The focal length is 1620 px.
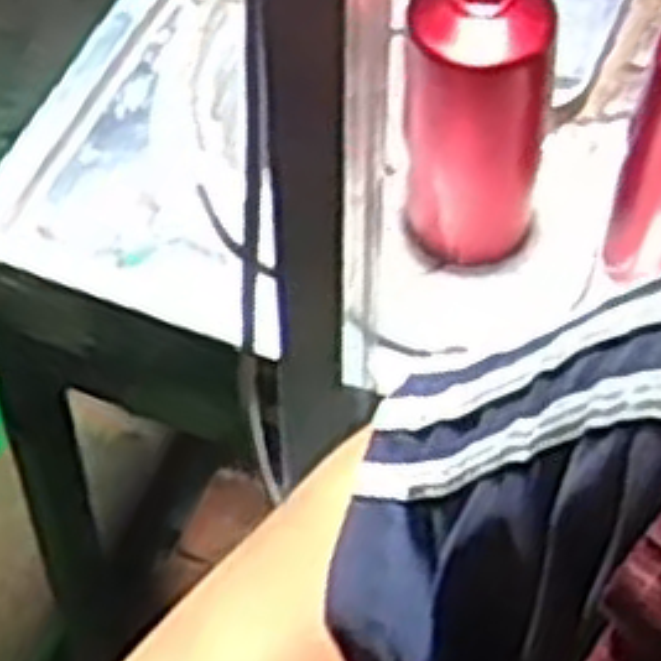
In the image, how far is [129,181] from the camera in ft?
3.293

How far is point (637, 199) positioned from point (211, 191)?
0.831ft

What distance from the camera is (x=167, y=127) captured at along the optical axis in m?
1.084

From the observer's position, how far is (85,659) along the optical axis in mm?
1371

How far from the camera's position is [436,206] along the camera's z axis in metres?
0.951

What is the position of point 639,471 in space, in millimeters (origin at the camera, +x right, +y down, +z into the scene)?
(54, 25, 284)

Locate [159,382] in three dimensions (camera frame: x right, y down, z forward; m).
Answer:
(-0.105, 0.032, 0.990)

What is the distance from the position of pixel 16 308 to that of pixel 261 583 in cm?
56.1

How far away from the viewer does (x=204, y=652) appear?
1.422 feet

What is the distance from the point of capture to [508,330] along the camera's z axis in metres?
0.952

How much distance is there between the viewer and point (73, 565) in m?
1.364

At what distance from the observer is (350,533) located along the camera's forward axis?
0.435 meters

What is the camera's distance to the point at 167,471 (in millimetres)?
1360

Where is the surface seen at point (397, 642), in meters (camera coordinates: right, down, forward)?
(0.017, 0.081, 0.419)
